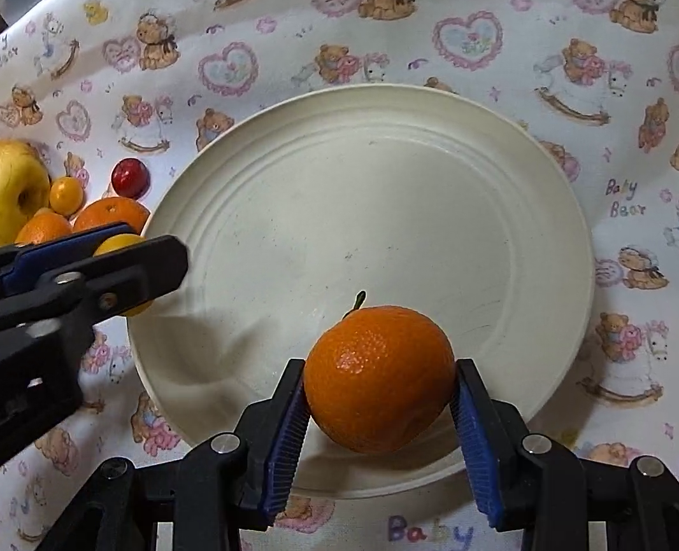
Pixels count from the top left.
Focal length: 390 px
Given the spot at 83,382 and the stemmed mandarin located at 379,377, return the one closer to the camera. The stemmed mandarin located at 379,377 is nearer.
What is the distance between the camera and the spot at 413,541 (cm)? Roughly 11.2 centimeters.
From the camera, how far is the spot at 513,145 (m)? The camera is 0.163 meters from the spot at 513,145.
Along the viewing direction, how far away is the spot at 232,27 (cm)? Close to 17.3 centimeters.
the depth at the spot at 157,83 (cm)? Depth: 19.8 centimeters.
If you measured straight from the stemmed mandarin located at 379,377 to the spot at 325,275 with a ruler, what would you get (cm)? They're about 7.8 centimeters apart.
